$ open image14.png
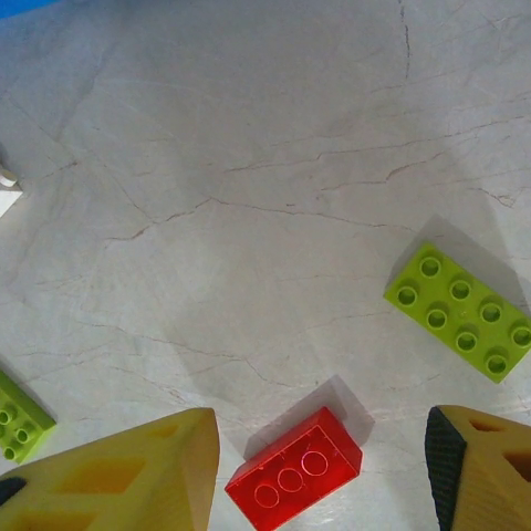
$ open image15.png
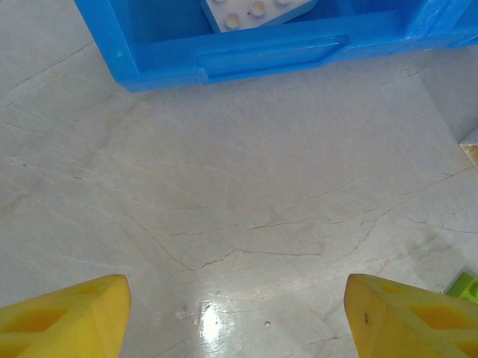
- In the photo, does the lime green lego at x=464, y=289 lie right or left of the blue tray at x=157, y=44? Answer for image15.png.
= right
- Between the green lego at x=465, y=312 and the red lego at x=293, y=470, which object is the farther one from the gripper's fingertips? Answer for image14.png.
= red lego
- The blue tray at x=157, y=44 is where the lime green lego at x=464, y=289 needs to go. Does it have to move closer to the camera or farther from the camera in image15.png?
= closer
